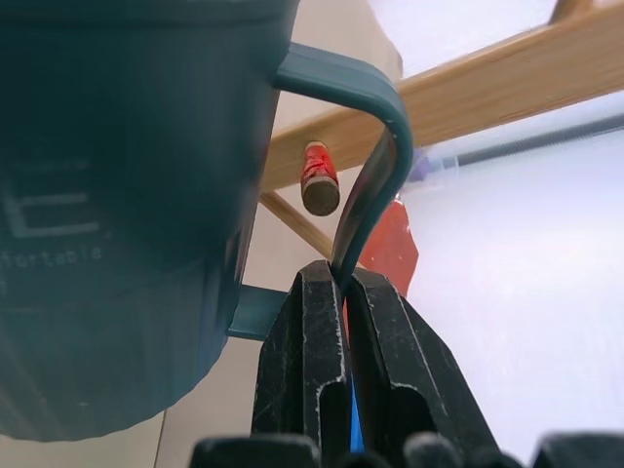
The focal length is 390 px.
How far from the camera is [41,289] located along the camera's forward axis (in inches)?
2.54

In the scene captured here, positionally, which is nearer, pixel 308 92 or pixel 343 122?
pixel 308 92

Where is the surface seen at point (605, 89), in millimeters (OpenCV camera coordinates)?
(86, -42, 109)

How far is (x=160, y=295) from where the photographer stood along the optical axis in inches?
2.92

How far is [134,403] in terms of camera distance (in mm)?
98

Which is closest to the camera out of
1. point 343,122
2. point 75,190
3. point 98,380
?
point 75,190

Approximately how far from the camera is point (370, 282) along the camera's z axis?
0.259 ft

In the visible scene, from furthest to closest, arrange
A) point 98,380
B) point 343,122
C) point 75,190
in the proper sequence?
point 343,122
point 98,380
point 75,190

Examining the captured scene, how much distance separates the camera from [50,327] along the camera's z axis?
0.069 m

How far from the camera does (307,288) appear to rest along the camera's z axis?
76 millimetres

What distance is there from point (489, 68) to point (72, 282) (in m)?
0.121

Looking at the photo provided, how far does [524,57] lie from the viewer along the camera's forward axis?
0.110 meters

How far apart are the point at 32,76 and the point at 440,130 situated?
11.5cm

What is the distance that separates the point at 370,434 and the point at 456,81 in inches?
4.04

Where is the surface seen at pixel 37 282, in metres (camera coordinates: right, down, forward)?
(-0.045, 0.008, 0.064)

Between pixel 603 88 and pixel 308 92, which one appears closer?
pixel 308 92

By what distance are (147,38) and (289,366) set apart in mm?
52

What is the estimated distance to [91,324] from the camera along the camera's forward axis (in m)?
0.071

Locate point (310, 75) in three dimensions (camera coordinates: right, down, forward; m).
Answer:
(0.001, -0.027, 0.066)

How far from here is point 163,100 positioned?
58 mm

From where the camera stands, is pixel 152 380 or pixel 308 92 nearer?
pixel 308 92

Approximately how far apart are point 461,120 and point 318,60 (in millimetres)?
76

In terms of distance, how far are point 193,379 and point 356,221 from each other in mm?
67
